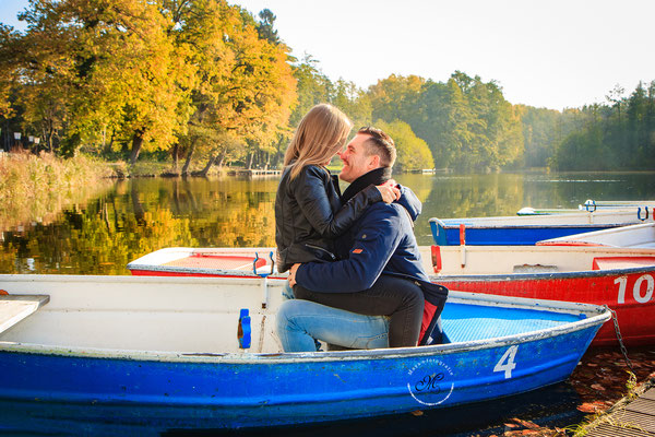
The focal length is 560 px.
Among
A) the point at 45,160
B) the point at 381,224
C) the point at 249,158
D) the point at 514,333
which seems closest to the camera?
the point at 381,224

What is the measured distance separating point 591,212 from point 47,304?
10.9 m

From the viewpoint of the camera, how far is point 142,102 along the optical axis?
33.3m

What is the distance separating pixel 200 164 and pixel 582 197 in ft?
107

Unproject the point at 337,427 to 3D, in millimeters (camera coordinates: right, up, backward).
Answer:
(82, -1647, -4410)

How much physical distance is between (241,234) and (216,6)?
95.7 feet

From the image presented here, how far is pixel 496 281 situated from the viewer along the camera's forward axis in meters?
6.39

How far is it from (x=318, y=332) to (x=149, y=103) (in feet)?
108

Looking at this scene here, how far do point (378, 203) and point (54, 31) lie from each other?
31928 millimetres

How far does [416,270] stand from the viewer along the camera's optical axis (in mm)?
3689

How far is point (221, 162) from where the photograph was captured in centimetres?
5294

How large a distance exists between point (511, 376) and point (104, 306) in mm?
3874

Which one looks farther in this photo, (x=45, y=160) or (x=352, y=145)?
(x=45, y=160)

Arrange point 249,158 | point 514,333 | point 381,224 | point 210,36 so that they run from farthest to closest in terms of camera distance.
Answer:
point 249,158 > point 210,36 > point 514,333 > point 381,224

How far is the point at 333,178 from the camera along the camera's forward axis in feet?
12.3

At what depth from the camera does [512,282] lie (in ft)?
20.9

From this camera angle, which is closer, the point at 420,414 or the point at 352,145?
the point at 352,145

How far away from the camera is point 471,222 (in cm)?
1163

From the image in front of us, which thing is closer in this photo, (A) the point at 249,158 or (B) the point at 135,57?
(B) the point at 135,57

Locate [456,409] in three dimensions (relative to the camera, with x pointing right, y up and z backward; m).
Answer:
(1.08, -1.60, -4.69)

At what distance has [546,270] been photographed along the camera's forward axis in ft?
25.3

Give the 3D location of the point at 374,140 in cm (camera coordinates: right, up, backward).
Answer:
(31, 51, -367)

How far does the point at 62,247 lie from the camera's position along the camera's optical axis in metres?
12.8
